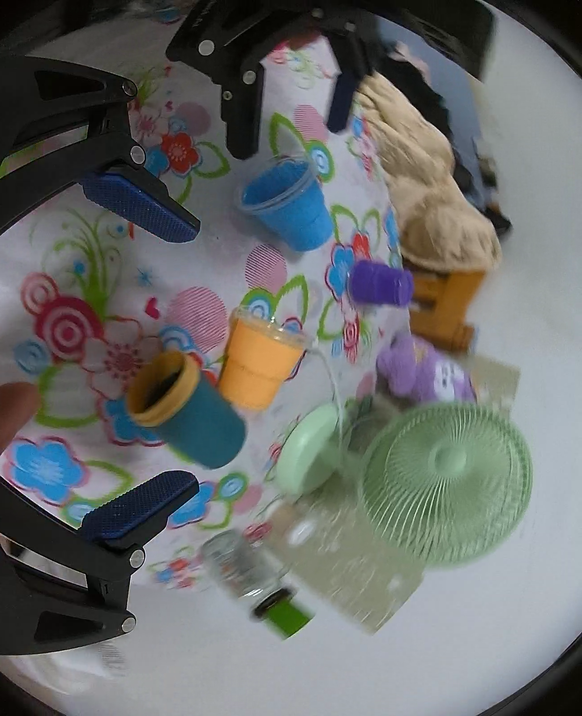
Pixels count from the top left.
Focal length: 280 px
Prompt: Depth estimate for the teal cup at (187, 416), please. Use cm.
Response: I'd say 19.3 cm.

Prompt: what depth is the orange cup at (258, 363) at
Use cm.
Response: The orange cup at (258, 363) sits about 23.0 cm away.

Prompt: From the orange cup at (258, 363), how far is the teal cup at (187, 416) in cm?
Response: 7.4 cm or so.

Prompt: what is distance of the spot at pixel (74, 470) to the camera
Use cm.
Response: Depth: 18.6 cm.

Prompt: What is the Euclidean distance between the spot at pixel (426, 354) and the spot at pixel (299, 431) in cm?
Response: That's roughly 28.7 cm.

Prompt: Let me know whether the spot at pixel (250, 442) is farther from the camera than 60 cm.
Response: No

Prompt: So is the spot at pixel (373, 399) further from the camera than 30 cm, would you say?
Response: Yes

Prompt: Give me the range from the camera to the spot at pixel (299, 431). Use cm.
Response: Around 38.4 cm.

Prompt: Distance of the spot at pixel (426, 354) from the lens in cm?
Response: Somewhere near 46.8 cm.

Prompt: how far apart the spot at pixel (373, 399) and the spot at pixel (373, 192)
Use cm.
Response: They're about 39.9 cm apart.

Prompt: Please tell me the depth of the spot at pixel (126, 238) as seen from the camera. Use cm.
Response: Roughly 17.3 cm from the viewpoint.

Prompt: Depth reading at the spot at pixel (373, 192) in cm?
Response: Its depth is about 35.6 cm.

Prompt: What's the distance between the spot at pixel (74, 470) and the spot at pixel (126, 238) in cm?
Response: approx 20.6 cm

